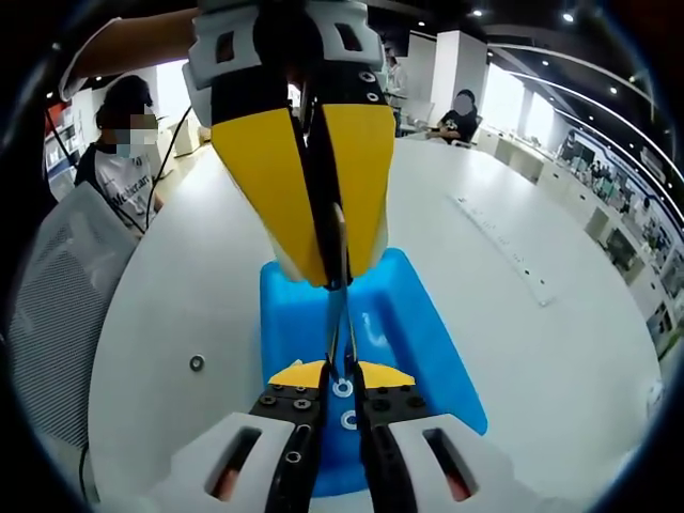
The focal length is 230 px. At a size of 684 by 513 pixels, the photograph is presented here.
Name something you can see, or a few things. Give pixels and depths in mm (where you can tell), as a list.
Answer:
- thin tweezers (353, 344)
- container (406, 332): 184 mm

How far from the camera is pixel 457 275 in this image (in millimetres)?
251

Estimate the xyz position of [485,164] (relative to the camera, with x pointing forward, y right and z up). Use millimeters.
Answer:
(681, 541, 371)

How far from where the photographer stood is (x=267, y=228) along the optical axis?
1.95 inches

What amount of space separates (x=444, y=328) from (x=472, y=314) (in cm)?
10.0

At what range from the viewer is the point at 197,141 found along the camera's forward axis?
3228mm

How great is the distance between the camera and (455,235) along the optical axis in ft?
1.02

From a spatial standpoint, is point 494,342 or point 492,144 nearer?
point 494,342

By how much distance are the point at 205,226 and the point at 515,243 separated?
513mm

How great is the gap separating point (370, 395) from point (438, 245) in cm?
25.7

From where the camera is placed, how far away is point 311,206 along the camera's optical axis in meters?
0.05

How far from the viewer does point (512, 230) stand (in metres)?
0.34

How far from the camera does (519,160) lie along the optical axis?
83.37 inches

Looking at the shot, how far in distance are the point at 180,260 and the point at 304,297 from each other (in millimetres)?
186

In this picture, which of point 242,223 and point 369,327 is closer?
point 369,327

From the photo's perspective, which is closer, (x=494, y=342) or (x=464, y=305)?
(x=494, y=342)

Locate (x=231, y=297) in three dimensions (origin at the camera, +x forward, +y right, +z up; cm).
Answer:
(20.9, -11.5, -3.7)

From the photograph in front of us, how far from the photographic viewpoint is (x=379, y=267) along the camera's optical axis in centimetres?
20.3
